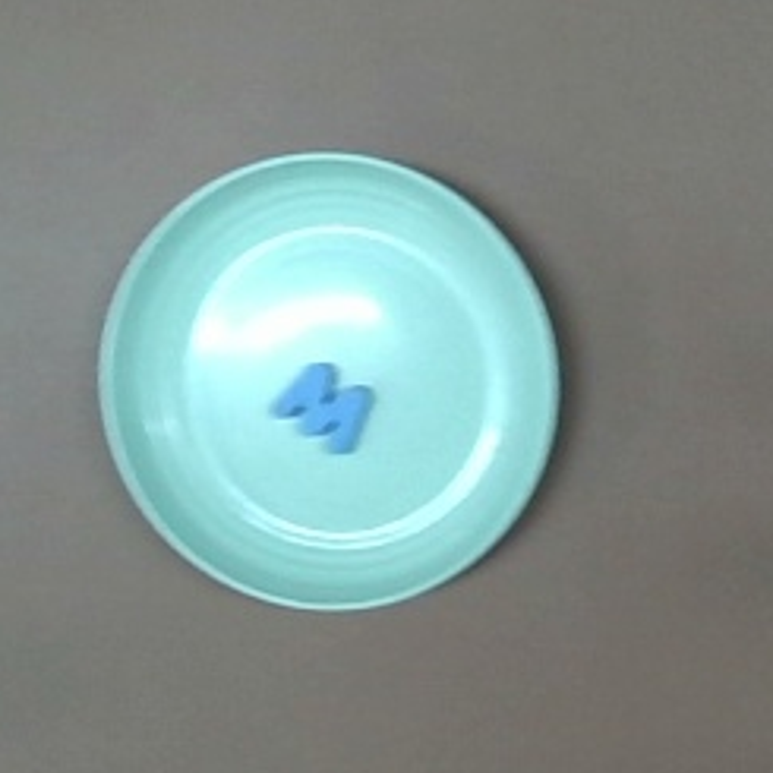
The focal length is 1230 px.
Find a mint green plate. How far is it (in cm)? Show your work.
Position in the image: (433, 295)
Opposite edges: (99, 381), (560, 381)
Size in the image = 560 - 99 = 461 px
Actual size ≈ 20.3 cm
Depth = focal length * actual size / size in the image = 1230 * 20.3 / 461 = 54.2 cm
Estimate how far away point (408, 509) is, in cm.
55.4
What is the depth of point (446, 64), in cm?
53.9
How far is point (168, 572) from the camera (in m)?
0.573
